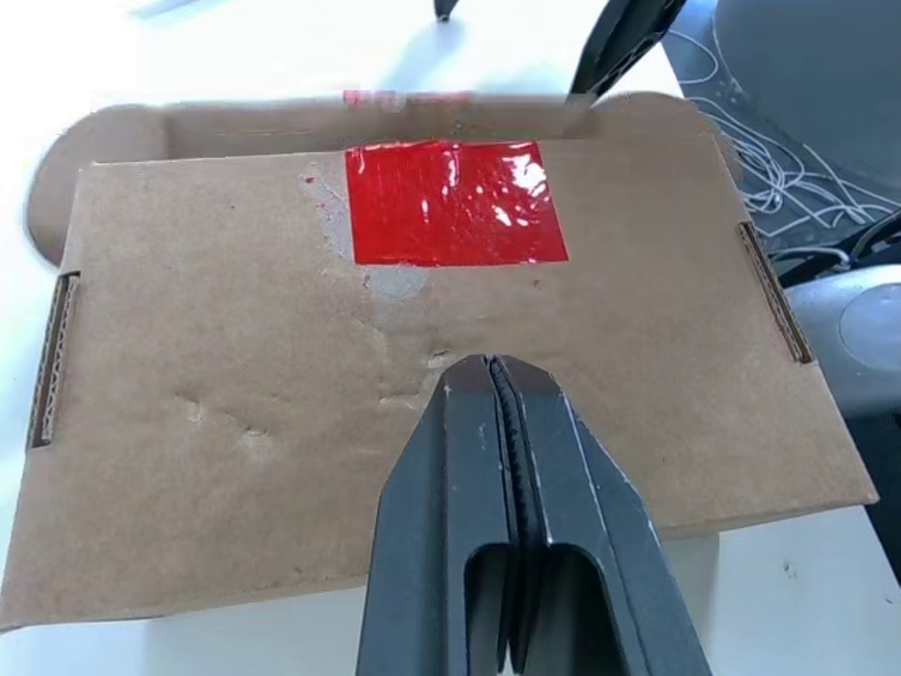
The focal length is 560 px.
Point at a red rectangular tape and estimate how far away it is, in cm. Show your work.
Location: (432, 203)
Edge pixels: (351, 209), (550, 198)
Size in pixels = √((550 - 351)² + (209 - 198)²) = 199 px
Actual size ≈ 4.1 cm
Depth = focal length · actual size / size in pixels = 560 · 4.1 / 199 = 11.5 cm
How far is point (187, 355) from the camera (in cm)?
9.3
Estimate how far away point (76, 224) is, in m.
0.10
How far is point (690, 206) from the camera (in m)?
0.12
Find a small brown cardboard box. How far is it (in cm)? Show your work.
Location: (235, 380)
Edge pixels: (36, 399), (794, 323)
Size in pixels = √((794 - 36)² + (399 - 323)²) = 762 px
Actual size ≈ 13.6 cm
Depth = focal length · actual size / size in pixels = 560 · 13.6 / 762 = 10.0 cm
